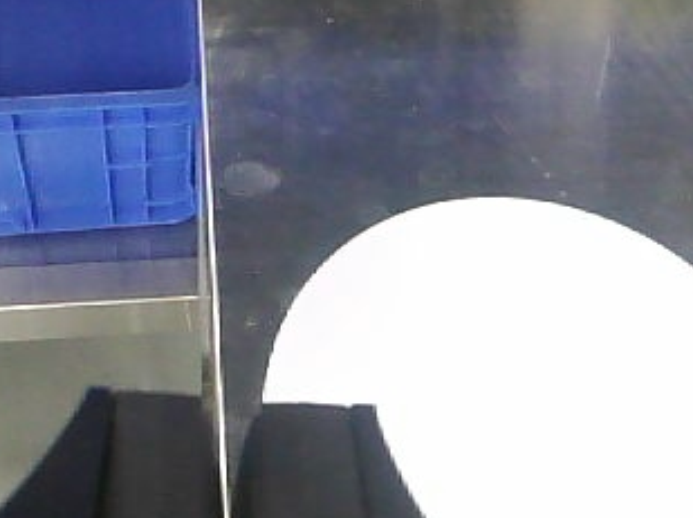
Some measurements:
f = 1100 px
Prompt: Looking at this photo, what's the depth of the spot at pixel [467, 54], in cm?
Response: 49.6 centimeters from the camera.

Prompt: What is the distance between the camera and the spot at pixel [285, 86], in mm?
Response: The spot at pixel [285, 86] sits about 475 millimeters away.

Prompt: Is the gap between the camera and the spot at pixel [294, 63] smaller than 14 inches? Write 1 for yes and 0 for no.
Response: 0

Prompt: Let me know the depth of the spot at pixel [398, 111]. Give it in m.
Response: Close to 0.476 meters.

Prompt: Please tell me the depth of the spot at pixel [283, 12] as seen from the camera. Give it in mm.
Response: Somewhere near 497 millimeters.

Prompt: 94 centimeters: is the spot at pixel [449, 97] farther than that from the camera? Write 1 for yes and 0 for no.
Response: 0

